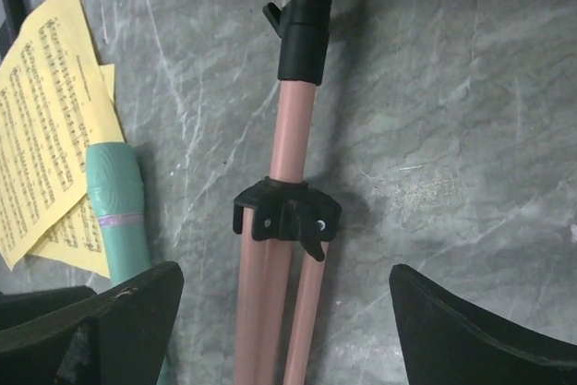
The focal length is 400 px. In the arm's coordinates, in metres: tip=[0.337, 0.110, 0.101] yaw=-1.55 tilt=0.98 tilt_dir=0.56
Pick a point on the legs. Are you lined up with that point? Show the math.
Legs: at (255, 332)
Spot straight below the gripper: (392, 243)
Offset right in the image ≈ -0.066 m
Offset up in the image ≈ -0.054 m
Image right, in the arm's axes = (cos(yaw), sin(yaw)) = (cos(-1.55), sin(-1.55)) = (0.021, -1.000)
Image up, in the arm's axes = (-sin(yaw), cos(yaw)) = (1.000, 0.021)
Move = offset right × image right + offset up × image up = -0.066 × (0.021, -1.000) + (-0.054) × (1.000, 0.021) = (-0.055, 0.065) m
Target = tip + move = (0.337, 0.110) + (-0.055, 0.065) = (0.282, 0.175) m
Length of the move = √((-0.055)² + 0.065²) = 0.085 m
Lined up (within 0.02 m)? 0.085 ≥ 0.02, so no
